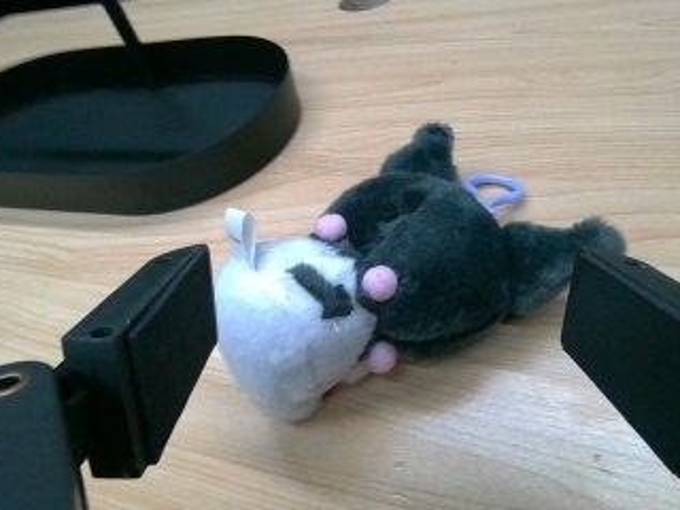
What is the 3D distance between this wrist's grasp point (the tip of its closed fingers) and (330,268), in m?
0.032

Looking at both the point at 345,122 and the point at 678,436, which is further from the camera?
the point at 345,122

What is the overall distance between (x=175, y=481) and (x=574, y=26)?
34.2 centimetres

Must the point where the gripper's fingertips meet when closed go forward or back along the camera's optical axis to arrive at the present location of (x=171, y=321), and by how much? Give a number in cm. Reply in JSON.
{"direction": "back", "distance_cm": 3.4}

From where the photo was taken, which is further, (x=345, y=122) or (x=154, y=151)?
(x=154, y=151)

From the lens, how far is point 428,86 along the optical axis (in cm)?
28.8

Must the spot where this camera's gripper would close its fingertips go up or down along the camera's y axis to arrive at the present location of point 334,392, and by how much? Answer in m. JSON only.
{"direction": "down", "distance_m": 0.042}

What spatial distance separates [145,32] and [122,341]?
49.5 centimetres

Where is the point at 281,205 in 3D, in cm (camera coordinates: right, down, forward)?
(-3.0, -2.6, 23.9)

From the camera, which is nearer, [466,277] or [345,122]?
[466,277]

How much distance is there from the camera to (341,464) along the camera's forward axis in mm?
145

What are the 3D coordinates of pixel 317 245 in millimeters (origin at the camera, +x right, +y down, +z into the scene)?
(-7, -3, 147)

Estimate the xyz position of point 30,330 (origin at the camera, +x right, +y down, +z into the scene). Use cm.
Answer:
(-14.3, 3.5, 21.6)

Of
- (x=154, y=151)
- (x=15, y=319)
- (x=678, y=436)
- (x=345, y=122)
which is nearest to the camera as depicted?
(x=678, y=436)

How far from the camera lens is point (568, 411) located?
14.1 cm

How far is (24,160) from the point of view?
332 mm

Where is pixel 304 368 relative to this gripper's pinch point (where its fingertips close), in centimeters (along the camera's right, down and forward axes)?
(-2.1, 2.6, 2.2)

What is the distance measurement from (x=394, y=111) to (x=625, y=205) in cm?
13.9

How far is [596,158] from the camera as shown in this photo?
8.38 inches

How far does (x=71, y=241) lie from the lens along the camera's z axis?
257mm

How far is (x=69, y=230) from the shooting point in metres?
0.263

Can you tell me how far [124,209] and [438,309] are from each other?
0.632 ft

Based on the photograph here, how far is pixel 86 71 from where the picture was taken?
15.32 inches

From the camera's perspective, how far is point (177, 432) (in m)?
0.165

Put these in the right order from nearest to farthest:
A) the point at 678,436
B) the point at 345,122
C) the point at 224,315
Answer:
the point at 678,436
the point at 224,315
the point at 345,122

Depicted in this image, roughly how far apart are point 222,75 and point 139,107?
0.067 metres
